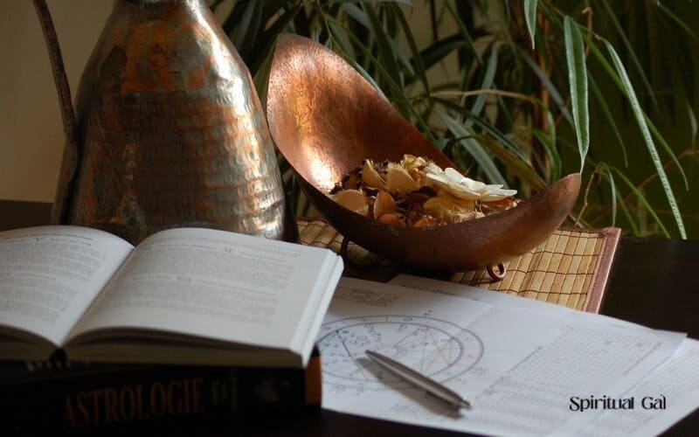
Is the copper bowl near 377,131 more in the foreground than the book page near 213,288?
No
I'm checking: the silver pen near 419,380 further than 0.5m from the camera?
Yes
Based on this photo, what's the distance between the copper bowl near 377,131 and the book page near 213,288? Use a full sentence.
The segment joining the copper bowl near 377,131 and the book page near 213,288 has a length of 0.50m.
